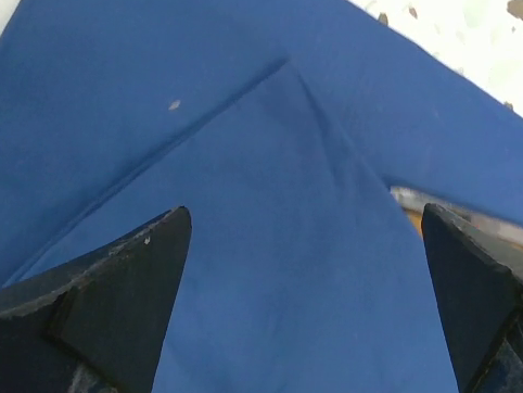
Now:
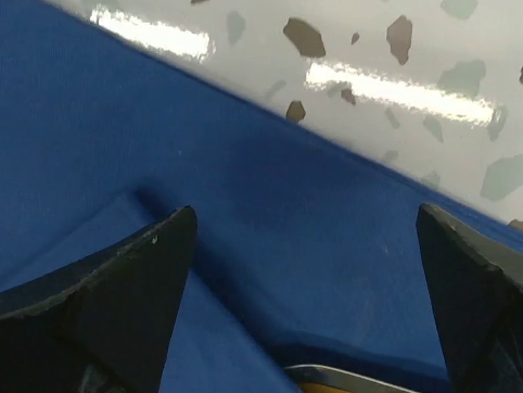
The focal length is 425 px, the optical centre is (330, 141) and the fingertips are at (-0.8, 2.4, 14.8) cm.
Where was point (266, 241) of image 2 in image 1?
[366, 104]
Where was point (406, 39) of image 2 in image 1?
out of view
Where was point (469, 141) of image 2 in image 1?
[479, 46]
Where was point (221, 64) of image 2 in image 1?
out of view
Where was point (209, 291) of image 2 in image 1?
[341, 126]
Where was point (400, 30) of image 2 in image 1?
out of view
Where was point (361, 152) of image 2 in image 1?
[421, 49]
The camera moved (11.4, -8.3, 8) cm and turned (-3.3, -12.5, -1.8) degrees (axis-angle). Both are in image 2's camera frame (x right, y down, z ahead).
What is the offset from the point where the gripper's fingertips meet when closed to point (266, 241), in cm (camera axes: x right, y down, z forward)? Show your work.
Match in image 1: (366, 104)
Lens distortion: small
Without the rotation = (366, 104) rotated by (3.3, 12.5, 1.8) degrees = (465, 80)
Disparity in x = 465 − 266 = 199 px
Pixels from centre = 465 − 330 = 135 px
Depth = (focal length × move right − pixels from centre × move ahead) ÷ disparity = (425 × 11.4 − 135 × 8) ÷ 199 = (4845 − 1080) ÷ 199 = 3765 ÷ 199 = 18.9 cm
Right of the camera = (x − centre x) × depth ÷ focal length = (266 − 330) × 18.9 ÷ 425 = -2.8 cm
Down from the camera = (y − centre y) × depth ÷ focal length = (241 − 141) × 18.9 ÷ 425 = 4.4 cm
From the fingertips = (right, down, depth) − fingertips = (-2.8, 4.4, 18.9) − (-0.8, 2.4, 14.8) = (-2.0, 2.0, 4.1) cm
Would the fingertips close on that exact spot? no
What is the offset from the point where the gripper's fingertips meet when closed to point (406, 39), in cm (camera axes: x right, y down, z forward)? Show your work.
Match in image 1: out of view, so can't triangulate
Depth by eye ≈ 18.7 cm
Right of the camera = (x − centre x) × depth ÷ focal length = (406 − 330) × 18.7 ÷ 425 = 3.3 cm
Down from the camera = (y − centre y) × depth ÷ focal length = (39 − 141) × 18.7 ÷ 425 = -4.5 cm
From the fingertips = (right, down, depth) − fingertips = (3.3, -4.5, 18.7) − (-0.8, 2.4, 14.8) = (4.1, -6.9, 3.9) cm
Would the fingertips close on that exact spot? no
